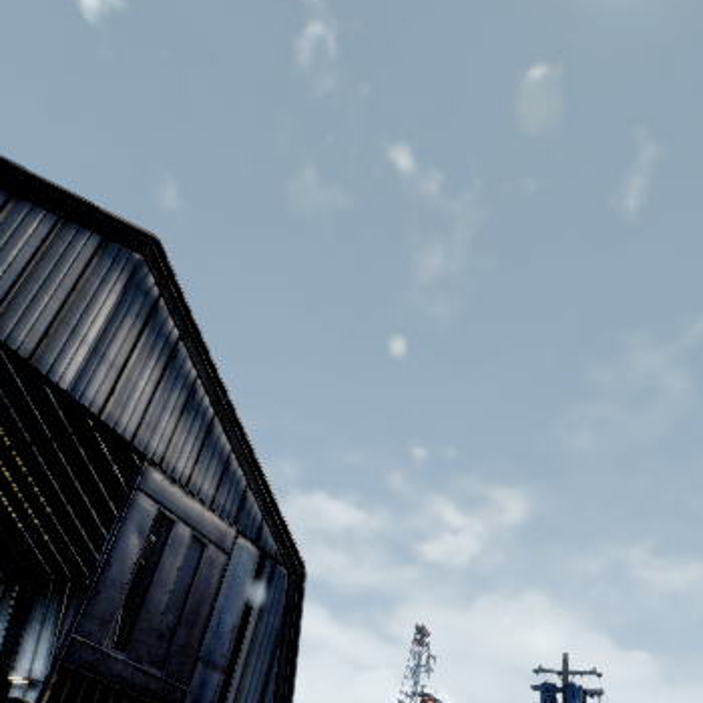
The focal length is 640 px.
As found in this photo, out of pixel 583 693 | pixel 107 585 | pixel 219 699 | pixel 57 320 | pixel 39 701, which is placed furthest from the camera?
pixel 583 693

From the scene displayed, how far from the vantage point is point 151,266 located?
69.0 feet

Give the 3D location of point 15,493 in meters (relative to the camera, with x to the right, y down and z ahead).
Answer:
(-16.22, 6.95, 29.84)

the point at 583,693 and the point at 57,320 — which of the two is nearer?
the point at 57,320

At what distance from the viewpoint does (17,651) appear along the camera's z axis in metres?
30.2

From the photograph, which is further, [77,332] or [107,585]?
[77,332]

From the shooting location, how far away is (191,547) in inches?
774

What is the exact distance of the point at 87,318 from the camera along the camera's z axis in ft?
60.6

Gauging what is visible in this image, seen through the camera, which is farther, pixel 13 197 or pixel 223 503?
pixel 223 503

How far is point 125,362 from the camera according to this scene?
1926 centimetres

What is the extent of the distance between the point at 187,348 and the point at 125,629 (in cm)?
914

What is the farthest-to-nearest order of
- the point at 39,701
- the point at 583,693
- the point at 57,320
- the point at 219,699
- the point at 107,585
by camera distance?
the point at 583,693 → the point at 219,699 → the point at 57,320 → the point at 107,585 → the point at 39,701

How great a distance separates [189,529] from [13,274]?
879cm

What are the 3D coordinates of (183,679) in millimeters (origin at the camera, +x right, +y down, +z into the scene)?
(-5052, 9901, 17863)

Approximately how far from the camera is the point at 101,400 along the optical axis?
18148 mm

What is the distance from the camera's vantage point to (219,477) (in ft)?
70.7

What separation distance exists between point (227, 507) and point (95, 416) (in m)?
5.96

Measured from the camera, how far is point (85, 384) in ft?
58.5

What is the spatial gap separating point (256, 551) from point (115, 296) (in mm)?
9860

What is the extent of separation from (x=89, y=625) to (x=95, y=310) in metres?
8.81

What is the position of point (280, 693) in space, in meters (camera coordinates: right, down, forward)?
(-2.59, 12.45, 21.54)

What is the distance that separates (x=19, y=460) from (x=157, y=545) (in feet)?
45.2

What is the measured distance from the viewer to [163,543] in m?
18.7
